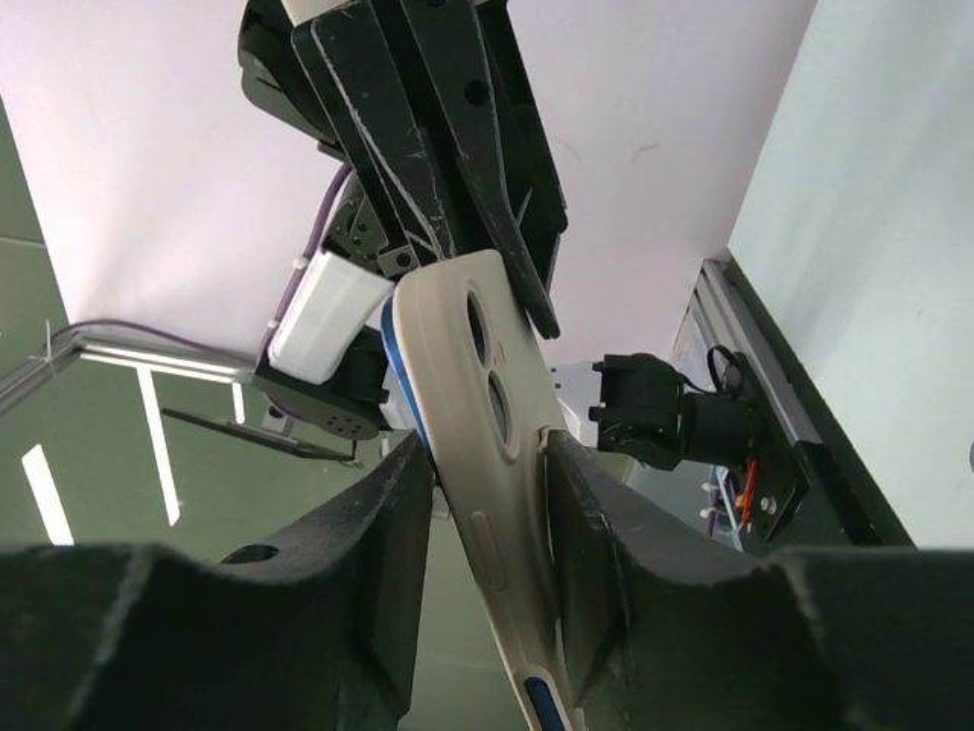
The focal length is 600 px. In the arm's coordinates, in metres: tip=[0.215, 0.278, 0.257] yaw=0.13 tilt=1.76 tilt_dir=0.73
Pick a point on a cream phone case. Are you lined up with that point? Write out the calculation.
Cream phone case: pixel (472, 442)
Where the gripper would land if it went straight down: right of the picture
Offset right in the picture ≈ -0.001 m
Offset up in the picture ≈ -0.036 m
Picture right, in the arm's axes = (cos(yaw), sin(yaw)) = (cos(0.13), sin(0.13)) = (0.992, 0.130)
Picture up, in the arm's axes = (-sin(yaw), cos(yaw)) = (-0.130, 0.992)
Move = offset right × picture right + offset up × picture up = -0.001 × (0.992, 0.130) + (-0.036) × (-0.130, 0.992) = (0.004, -0.036) m
New position = tip + move = (0.215, 0.278) + (0.004, -0.036) = (0.219, 0.242) m
Distance to move = √(0.004² + (-0.036)²) = 0.036 m
Lined up (within 0.02 m)? 0.036 ≥ 0.02, so no
